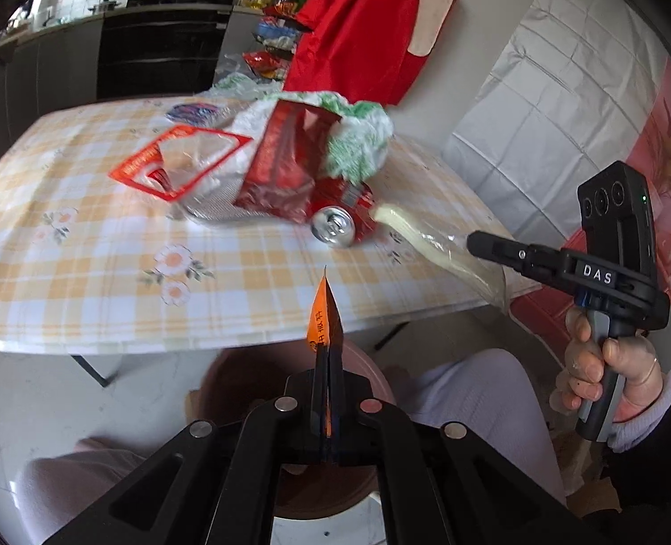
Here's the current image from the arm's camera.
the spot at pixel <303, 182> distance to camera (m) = 0.27
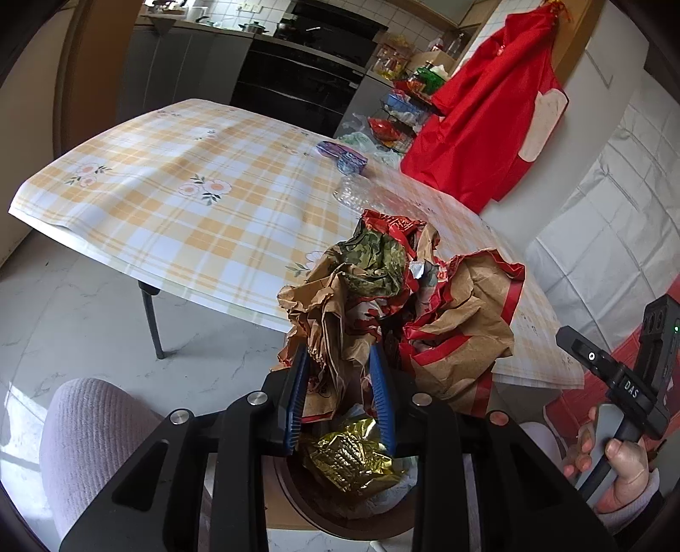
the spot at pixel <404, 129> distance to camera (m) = 1.31
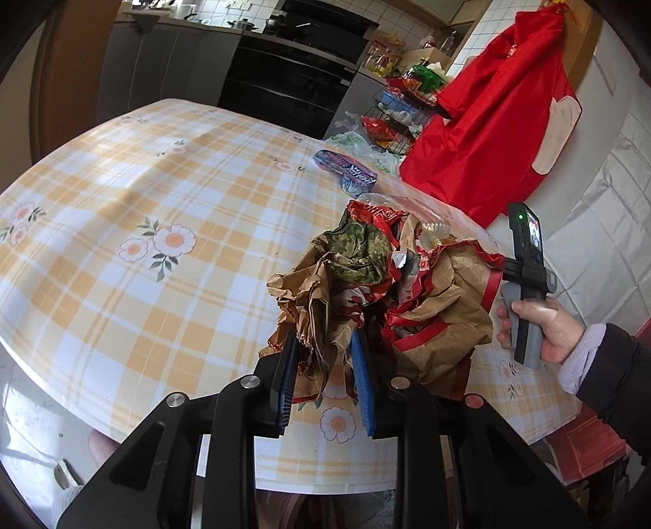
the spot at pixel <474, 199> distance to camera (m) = 0.59
